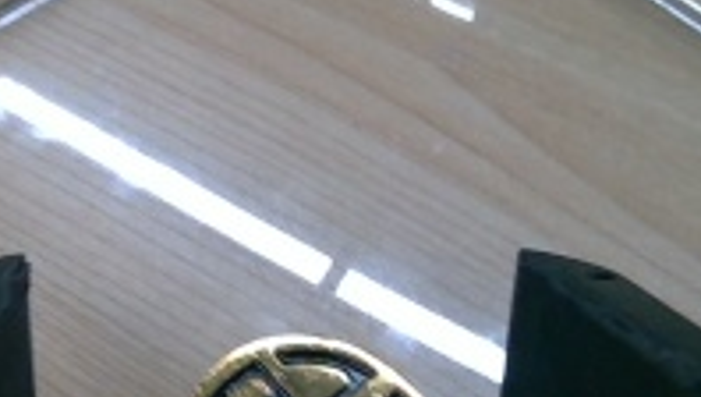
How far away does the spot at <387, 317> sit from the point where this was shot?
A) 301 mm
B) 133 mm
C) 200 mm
B
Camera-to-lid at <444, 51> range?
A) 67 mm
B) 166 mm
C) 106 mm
B
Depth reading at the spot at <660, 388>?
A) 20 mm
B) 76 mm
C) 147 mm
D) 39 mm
B
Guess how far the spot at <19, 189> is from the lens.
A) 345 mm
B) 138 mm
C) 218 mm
B
